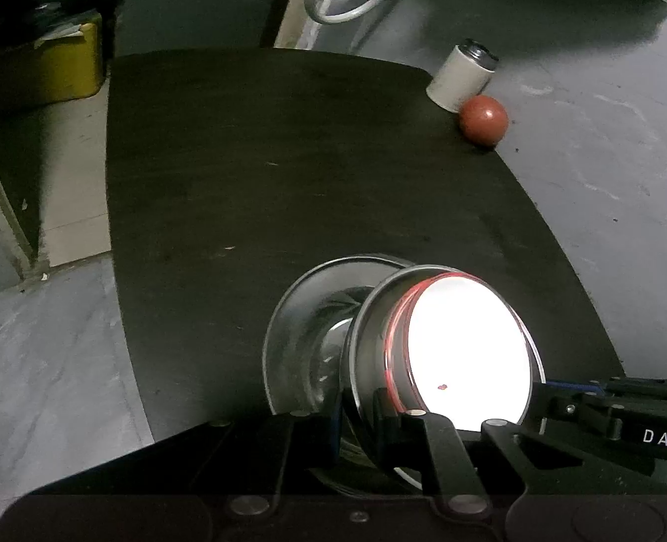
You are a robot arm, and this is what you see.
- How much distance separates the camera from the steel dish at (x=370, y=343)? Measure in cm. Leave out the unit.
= 15.7
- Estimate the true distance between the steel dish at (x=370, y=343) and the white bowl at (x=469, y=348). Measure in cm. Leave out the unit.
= 5.4
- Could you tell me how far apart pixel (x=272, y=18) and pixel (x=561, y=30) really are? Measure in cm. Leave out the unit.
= 63.3
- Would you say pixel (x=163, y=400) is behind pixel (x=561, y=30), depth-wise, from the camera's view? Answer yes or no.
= No
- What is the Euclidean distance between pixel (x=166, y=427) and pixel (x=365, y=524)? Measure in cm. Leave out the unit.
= 17.5
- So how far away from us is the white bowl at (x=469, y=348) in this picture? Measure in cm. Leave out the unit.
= 17.2
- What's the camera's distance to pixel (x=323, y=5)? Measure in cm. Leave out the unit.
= 61.0
